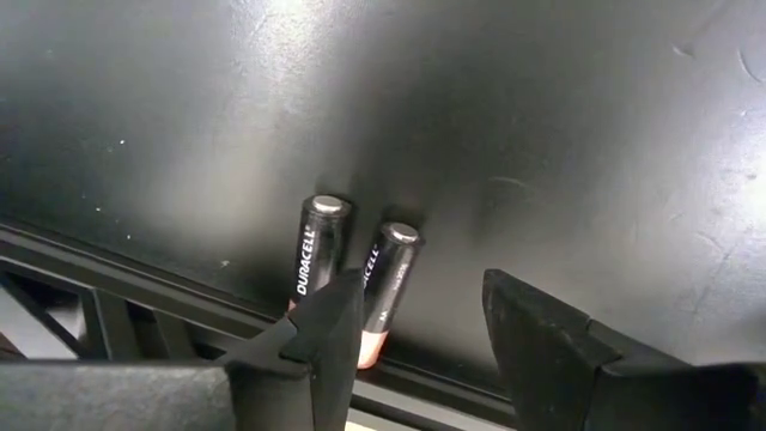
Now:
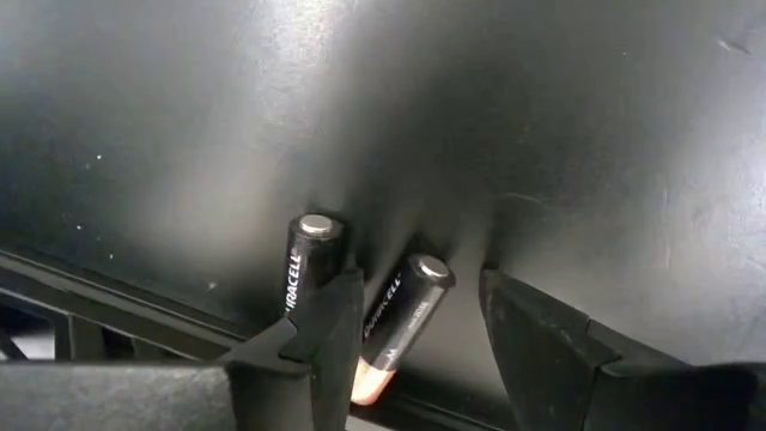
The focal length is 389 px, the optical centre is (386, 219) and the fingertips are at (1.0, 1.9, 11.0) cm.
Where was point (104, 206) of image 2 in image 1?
[122, 189]
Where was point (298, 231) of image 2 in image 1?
[312, 209]
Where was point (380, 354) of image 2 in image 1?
[370, 317]
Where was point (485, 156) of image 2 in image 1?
[476, 144]
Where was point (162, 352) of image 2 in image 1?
[182, 323]
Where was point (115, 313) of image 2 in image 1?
[133, 288]
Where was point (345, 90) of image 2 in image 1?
[349, 84]
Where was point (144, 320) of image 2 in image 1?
[160, 296]
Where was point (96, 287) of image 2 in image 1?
[113, 266]
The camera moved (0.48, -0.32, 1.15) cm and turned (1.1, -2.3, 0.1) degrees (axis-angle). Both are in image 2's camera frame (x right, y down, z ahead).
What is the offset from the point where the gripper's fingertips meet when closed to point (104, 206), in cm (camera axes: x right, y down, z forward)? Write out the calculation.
In image 1: (122, 189)
Lens distortion: small
Without the rotation = (122, 189) rotated by (-1.1, 2.3, -0.1) degrees = (144, 198)
Shift in x = 144 − 104 = 40 px
Pixels from centre = 144 − 386 = -242 px
Depth = (focal length × move right − pixels from centre × move ahead) ÷ shift = (389 × 0.48 − (-242) × 1.15) ÷ 40 = (186.72 − (-278.3)) ÷ 40 = 465.02 ÷ 40 = 11.6 cm
Right of the camera = (x − centre x) × depth ÷ focal length = (104 − 386) × 11.6 ÷ 389 = -8.4 cm
Down from the camera = (y − centre y) × depth ÷ focal length = (206 − 219) × 11.6 ÷ 389 = -0.4 cm
Offset = (right, down, depth) − fingertips = (-8.4, -0.4, 11.6) − (1.0, 1.9, 11.0) = (-9.4, -2.3, 0.6) cm
Would the fingertips close on that exact spot? no
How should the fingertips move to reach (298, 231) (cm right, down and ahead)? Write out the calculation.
In image 1: (312, 209)
Lens distortion: small
Without the rotation = (312, 209) rotated by (-1.1, 2.3, -0.1) degrees = (328, 217)
Shift in x = 328 − 298 = 30 px
Pixels from centre = 328 − 386 = -58 px
Depth = (focal length × move right − pixels from centre × move ahead) ÷ shift = (389 × 0.48 − (-58) × 1.15) ÷ 30 = (186.72 − (-66.7)) ÷ 30 = 253.42 ÷ 30 = 8.4 cm
Right of the camera = (x − centre x) × depth ÷ focal length = (298 − 386) × 8.4 ÷ 389 = -1.9 cm
Down from the camera = (y − centre y) × depth ÷ focal length = (231 − 219) × 8.4 ÷ 389 = 0.3 cm
Offset = (right, down, depth) − fingertips = (-1.9, 0.3, 8.4) − (1.0, 1.9, 11.0) = (-2.9, -1.6, -2.6) cm
Would the fingertips close on that exact spot? no
